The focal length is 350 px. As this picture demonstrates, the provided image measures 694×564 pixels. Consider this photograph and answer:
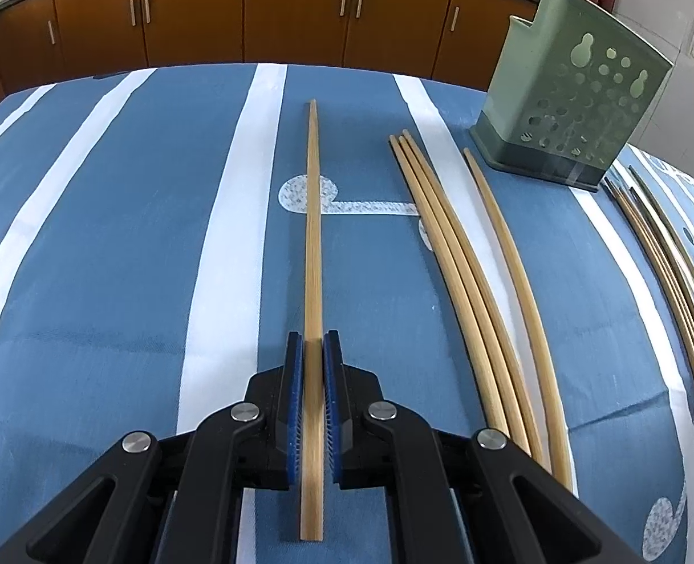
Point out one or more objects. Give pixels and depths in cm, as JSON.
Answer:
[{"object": "striped counter", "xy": [86, 238], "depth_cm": 13.9}]

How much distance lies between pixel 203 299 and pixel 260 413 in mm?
74

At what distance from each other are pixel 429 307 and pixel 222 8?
125.2 cm

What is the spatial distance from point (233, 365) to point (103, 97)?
268mm

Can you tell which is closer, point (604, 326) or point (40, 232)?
point (40, 232)

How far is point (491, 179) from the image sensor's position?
8.65 inches

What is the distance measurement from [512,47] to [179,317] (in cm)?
25.3

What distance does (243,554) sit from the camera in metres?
0.08

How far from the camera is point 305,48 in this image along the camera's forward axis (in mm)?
1062

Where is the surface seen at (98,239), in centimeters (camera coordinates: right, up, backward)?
(-12.1, 1.9, -14.0)

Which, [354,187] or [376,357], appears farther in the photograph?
[354,187]

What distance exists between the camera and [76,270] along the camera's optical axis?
12.8 cm

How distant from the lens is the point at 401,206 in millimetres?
186

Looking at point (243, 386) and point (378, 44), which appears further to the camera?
point (378, 44)

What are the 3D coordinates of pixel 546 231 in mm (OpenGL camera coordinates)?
(129, 29, -198)

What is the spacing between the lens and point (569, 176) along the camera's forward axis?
0.23 meters

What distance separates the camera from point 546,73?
0.538 ft

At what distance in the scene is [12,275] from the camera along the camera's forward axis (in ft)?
0.38
